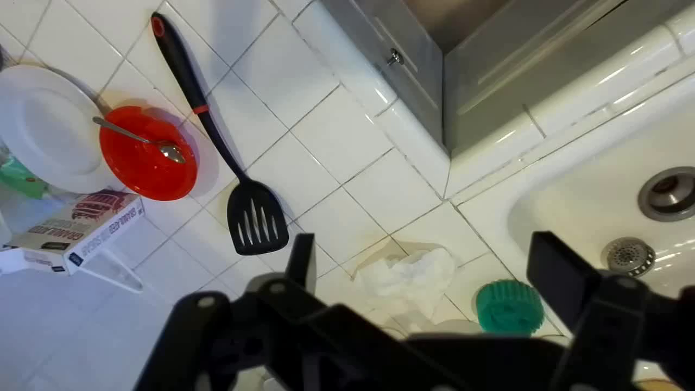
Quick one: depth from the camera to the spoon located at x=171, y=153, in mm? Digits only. 621
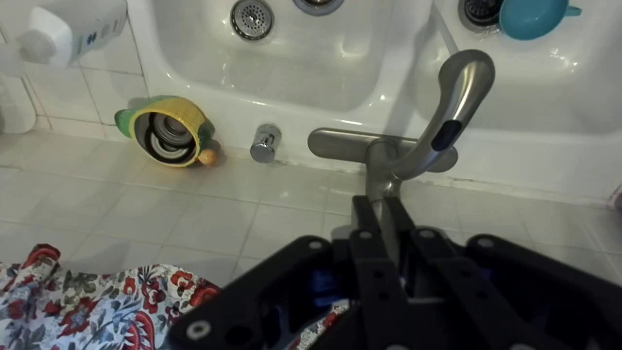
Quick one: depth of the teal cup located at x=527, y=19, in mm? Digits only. 606
